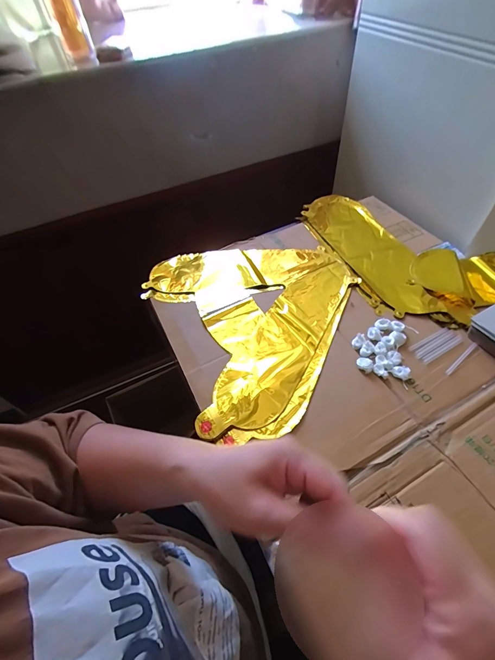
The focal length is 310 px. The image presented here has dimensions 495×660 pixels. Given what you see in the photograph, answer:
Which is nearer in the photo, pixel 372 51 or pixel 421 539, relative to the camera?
pixel 421 539

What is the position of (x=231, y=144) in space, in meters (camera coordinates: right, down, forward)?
(-0.049, -0.570, 0.965)

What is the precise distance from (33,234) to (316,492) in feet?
3.222

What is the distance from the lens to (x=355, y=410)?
16.96 inches

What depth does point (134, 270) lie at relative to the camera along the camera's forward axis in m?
1.105

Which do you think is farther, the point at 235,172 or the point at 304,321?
the point at 235,172

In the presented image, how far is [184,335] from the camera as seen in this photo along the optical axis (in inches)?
20.96

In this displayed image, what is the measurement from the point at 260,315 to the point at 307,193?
2.415ft

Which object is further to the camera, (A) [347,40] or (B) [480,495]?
(A) [347,40]

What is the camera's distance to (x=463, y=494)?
0.365 meters

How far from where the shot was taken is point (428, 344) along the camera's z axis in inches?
19.43

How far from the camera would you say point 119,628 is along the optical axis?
0.198 meters

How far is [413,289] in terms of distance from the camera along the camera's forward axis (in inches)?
21.99

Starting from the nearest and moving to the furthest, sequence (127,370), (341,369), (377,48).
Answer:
(341,369), (377,48), (127,370)

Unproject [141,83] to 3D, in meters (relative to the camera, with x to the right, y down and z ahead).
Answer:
(-0.214, -0.501, 0.639)

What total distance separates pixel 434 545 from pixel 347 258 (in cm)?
55.1

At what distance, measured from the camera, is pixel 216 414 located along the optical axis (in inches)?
17.04

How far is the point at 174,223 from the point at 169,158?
18.8cm

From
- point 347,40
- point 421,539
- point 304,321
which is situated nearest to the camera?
point 421,539

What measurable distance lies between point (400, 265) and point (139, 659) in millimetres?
634

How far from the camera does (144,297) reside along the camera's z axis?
607 mm

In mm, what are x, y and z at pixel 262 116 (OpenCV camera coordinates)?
(45, -641, 946)

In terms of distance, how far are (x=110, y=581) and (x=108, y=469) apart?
3.70 inches
